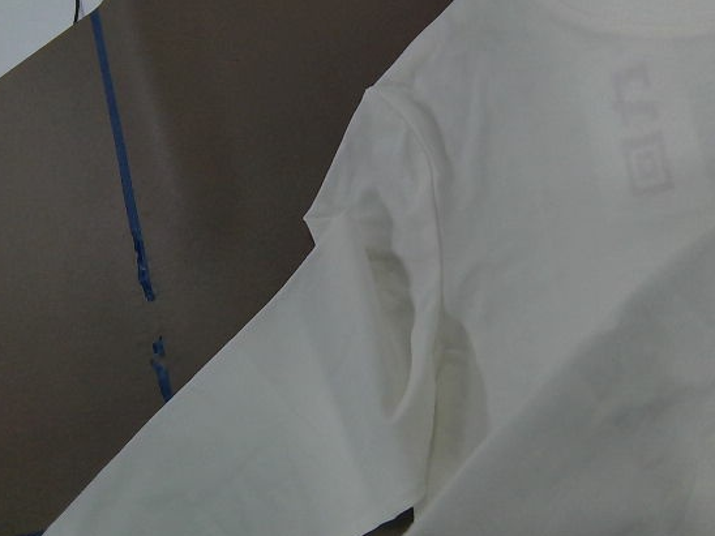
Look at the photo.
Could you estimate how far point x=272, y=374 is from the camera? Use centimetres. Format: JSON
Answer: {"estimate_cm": 38.7}
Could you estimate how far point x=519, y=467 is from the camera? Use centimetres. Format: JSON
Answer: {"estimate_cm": 22.3}
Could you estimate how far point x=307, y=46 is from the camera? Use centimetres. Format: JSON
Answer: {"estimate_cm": 40.1}
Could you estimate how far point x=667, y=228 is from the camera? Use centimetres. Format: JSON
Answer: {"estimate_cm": 29.6}
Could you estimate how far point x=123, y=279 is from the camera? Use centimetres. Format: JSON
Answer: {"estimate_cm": 45.2}
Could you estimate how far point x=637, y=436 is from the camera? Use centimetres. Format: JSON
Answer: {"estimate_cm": 24.2}
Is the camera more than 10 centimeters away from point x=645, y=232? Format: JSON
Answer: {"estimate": true}
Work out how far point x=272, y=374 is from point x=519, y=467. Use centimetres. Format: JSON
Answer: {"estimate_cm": 20.0}
